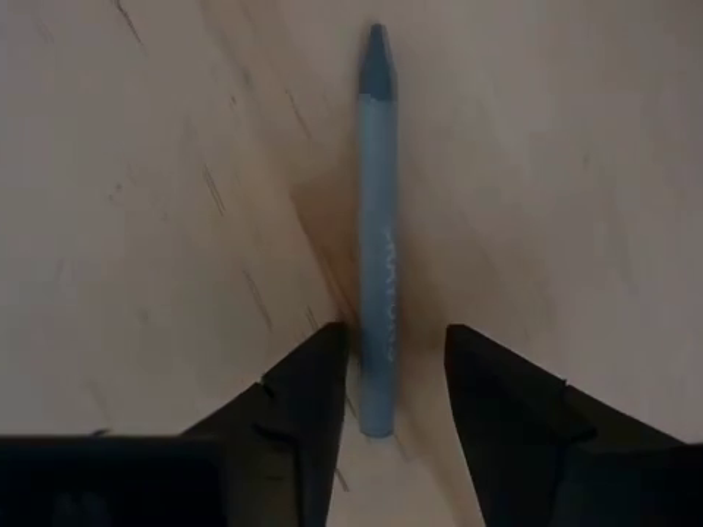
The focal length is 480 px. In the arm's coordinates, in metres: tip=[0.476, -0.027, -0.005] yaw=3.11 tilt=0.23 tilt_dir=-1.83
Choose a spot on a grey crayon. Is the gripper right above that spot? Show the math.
Grey crayon: pixel (377, 220)
Where the gripper would land: (403, 345)
Error right in the image ≈ -0.006 m
Error up in the image ≈ 0.030 m
Image right, in the arm's axes = (cos(yaw), sin(yaw)) = (cos(3.11), sin(3.11)) = (-1.000, 0.032)
Image up, in the arm's axes = (-sin(yaw), cos(yaw)) = (-0.032, -1.000)
Move = error right * image right + error up * image up = -0.006 * (-1.000, 0.032) + 0.030 * (-0.032, -1.000) = (0.005, -0.030) m
Goal = tip + move = (0.476, -0.027) + (0.005, -0.030) = (0.481, -0.057) m
Length of the move = sqrt(0.005^2 + (-0.030)^2) = 0.030 m
Lined up (within 0.02 m)? 0.030 >= 0.02, so no
